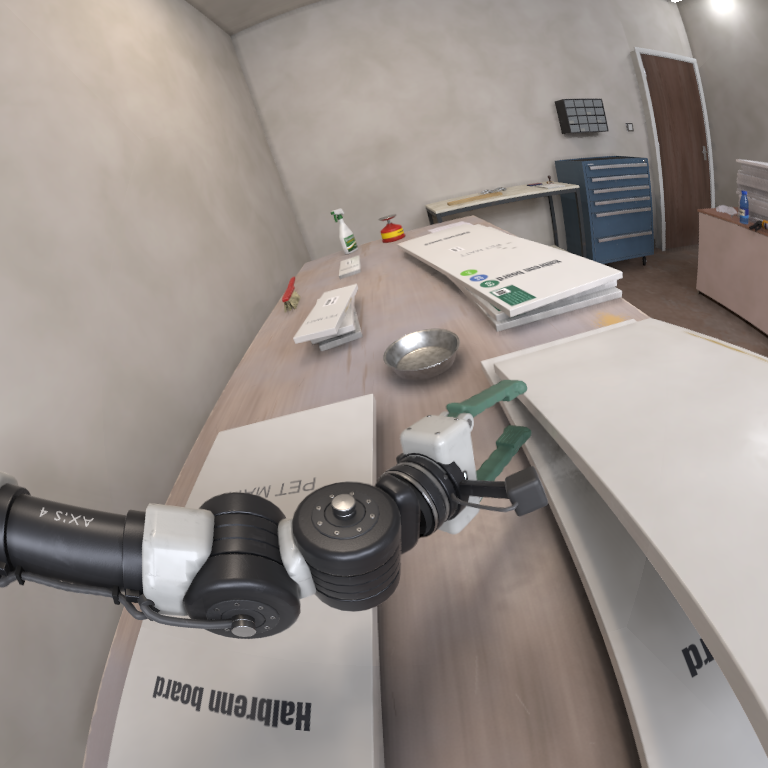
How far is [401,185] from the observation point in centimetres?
254.7

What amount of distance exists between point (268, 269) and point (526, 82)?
2.547m

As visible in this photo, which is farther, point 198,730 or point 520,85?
point 520,85

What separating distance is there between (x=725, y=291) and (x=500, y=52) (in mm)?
2453

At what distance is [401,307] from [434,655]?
91.4 centimetres

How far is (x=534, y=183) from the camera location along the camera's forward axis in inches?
92.77

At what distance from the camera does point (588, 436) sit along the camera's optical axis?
0.298 meters

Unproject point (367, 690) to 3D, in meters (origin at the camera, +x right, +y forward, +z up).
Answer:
(-0.015, 0.238, -0.273)

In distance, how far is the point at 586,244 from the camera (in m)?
2.427

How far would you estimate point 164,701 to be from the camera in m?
0.235

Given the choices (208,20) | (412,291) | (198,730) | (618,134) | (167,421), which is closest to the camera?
(198,730)

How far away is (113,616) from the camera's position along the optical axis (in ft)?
1.533

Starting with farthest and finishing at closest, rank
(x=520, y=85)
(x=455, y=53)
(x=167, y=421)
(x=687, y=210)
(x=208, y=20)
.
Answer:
(x=687, y=210)
(x=520, y=85)
(x=455, y=53)
(x=208, y=20)
(x=167, y=421)

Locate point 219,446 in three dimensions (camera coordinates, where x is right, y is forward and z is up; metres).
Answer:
(-0.313, 0.627, -0.119)

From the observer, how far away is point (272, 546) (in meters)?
0.210

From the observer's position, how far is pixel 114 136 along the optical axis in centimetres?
70.0

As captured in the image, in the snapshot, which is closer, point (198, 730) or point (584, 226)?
point (198, 730)

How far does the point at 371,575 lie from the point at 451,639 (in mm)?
194

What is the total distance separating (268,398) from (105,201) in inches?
29.27

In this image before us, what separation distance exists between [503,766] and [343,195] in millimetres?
3058

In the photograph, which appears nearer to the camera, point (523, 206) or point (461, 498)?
point (461, 498)

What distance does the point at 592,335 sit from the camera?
538 mm

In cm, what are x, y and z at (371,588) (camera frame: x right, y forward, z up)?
(-0.8, 21.1, -13.5)
